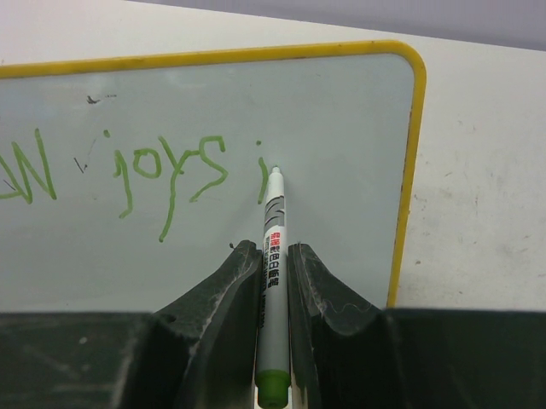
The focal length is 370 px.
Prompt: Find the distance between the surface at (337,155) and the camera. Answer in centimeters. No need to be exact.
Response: 21

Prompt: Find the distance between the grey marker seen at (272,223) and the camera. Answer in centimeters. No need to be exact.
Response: 15

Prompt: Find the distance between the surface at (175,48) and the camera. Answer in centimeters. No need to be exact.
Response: 54

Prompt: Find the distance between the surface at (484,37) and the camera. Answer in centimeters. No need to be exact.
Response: 53

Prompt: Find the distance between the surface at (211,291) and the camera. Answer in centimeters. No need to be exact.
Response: 9

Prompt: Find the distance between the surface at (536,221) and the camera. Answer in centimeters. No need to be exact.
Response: 35

